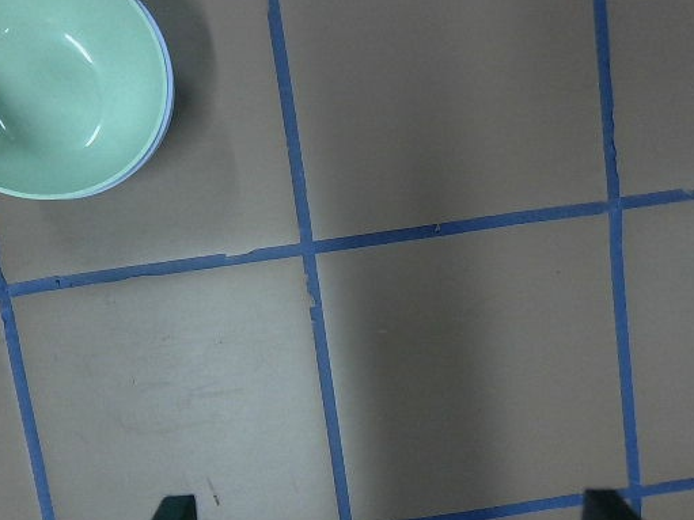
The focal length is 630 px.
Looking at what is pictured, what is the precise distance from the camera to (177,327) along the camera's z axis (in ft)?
1.622

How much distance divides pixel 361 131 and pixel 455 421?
0.798ft

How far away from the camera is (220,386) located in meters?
0.500

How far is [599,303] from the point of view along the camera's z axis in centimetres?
50.2

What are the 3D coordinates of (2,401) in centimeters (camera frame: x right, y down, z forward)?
(-27.6, 11.3, 49.5)

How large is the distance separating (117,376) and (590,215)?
1.291ft

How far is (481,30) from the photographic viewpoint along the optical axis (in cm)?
47.9

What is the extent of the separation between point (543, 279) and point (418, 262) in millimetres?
100

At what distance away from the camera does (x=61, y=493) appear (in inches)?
19.86

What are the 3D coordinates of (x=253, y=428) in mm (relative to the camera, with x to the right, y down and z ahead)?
(-76, 136, 504)

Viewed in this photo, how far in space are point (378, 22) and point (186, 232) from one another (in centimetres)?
21.5

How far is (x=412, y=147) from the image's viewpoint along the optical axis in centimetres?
48.6

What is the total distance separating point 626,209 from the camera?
496 millimetres

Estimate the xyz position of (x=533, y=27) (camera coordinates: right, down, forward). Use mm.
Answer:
(139, -174, 480)

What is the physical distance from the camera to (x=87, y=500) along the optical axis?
506 mm

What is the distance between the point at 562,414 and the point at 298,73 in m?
0.342

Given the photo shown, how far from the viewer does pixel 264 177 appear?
19.10 inches

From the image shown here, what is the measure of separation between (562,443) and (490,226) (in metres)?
0.189
